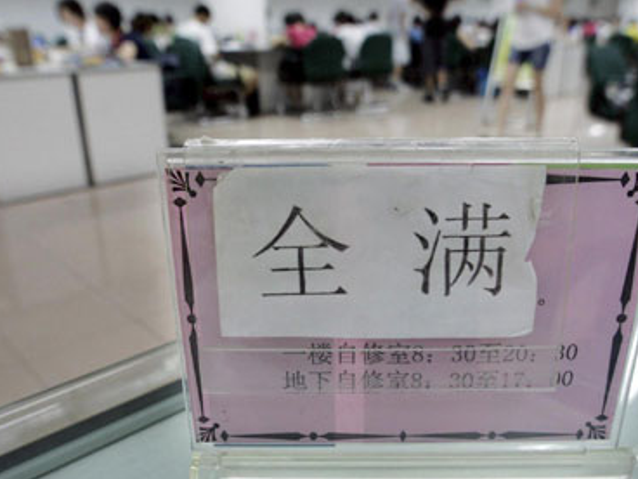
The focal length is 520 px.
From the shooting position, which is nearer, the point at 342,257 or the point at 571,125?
the point at 342,257

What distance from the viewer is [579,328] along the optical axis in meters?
0.45

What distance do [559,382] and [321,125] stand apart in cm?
497

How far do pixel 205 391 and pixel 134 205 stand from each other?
2612 millimetres

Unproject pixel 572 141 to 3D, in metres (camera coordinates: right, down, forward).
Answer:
(0.20, -0.08, 0.39)

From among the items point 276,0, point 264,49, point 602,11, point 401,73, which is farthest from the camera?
point 602,11

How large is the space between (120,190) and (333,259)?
3.10 meters

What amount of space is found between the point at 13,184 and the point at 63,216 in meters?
0.51

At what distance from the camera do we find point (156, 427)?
72cm

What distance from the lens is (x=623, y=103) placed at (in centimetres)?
324

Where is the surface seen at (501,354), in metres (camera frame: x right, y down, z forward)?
(0.17, 0.11, 0.46)

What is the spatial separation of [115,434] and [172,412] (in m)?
0.07

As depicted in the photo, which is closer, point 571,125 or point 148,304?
point 148,304

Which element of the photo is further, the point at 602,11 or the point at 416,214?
the point at 602,11

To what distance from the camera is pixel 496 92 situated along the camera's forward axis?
6959 mm

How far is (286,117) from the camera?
5742mm

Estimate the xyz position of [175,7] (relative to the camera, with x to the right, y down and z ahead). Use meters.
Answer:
(-3.38, -5.59, 12.92)

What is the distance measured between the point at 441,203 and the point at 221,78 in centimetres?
545

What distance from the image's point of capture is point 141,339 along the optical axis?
1.54 metres

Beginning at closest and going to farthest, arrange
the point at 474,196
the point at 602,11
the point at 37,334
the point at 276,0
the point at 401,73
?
the point at 474,196
the point at 37,334
the point at 401,73
the point at 276,0
the point at 602,11

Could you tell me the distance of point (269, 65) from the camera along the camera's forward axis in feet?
18.5

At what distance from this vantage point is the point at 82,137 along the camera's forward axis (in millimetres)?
3288

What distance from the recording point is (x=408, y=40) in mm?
7808
